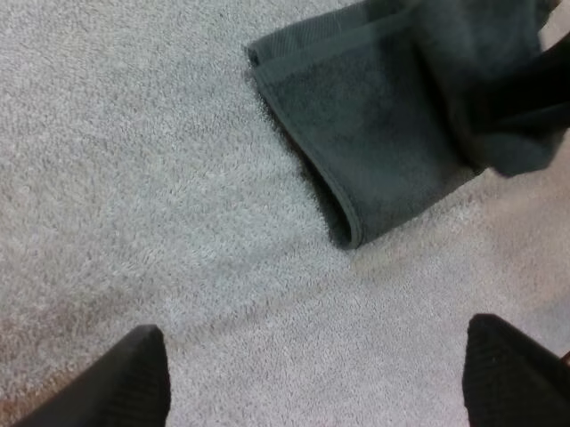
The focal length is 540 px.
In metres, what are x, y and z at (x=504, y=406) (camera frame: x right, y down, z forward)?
(0.033, 0.029, 0.087)

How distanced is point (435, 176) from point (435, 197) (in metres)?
0.014

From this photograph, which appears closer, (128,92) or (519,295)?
(128,92)

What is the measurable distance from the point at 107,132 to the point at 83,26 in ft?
0.182

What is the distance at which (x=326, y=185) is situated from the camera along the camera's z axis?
33.6cm

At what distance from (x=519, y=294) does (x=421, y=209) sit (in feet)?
0.404

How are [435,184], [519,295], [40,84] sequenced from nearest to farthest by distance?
[40,84]
[435,184]
[519,295]

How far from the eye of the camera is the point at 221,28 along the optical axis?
31.5 cm

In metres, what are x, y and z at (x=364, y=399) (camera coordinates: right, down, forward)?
(0.041, 0.106, 0.325)

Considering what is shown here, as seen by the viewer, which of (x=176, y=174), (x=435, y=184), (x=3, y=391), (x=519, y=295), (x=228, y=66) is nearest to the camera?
(x=3, y=391)

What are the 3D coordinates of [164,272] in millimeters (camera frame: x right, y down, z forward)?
(-66, 25, 274)

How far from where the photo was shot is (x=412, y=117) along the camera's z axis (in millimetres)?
357

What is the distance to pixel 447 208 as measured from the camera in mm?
388

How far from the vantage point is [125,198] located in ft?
0.886

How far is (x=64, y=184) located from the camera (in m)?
0.256

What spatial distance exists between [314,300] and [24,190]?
6.40 inches

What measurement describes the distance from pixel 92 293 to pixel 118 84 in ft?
0.348

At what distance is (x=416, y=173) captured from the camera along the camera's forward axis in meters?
0.351

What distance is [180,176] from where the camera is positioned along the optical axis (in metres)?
0.287

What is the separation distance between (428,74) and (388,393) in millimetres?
208

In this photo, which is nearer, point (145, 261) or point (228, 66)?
point (145, 261)

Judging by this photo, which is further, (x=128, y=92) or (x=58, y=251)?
(x=128, y=92)

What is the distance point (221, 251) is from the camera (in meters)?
0.292
